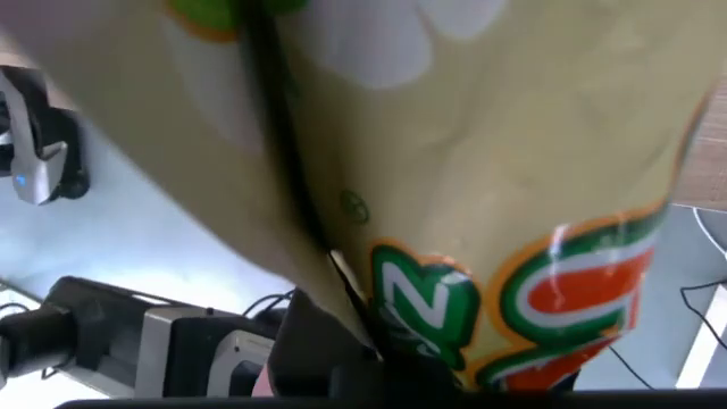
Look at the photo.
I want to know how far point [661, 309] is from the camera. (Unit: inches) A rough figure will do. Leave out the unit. 41
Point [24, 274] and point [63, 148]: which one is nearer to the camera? point [63, 148]
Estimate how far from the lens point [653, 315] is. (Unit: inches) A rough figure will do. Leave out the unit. 42
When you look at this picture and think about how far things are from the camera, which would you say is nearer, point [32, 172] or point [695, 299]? point [695, 299]
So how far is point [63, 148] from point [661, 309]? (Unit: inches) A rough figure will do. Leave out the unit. 91
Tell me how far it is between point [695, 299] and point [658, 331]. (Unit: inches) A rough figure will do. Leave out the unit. 5
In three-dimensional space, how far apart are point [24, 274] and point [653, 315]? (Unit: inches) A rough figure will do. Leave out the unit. 123
